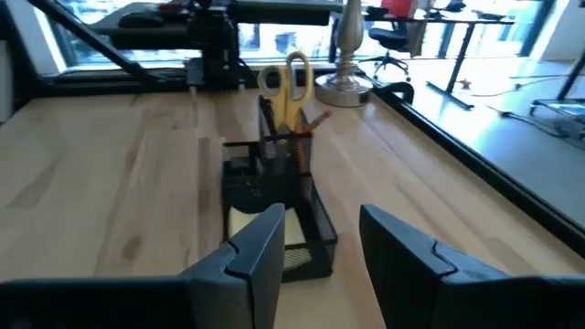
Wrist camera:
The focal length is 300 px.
Looking through the camera, the organizer located at (267, 178) is about 34 centimetres away.
The side-to-side move that centers the gripper on the organizer located at (267, 178) is 5 centimetres left.
In the pointing direction, the distance still to close between the jaws and the yellow-handled scissors located at (287, 103) is 28 centimetres.
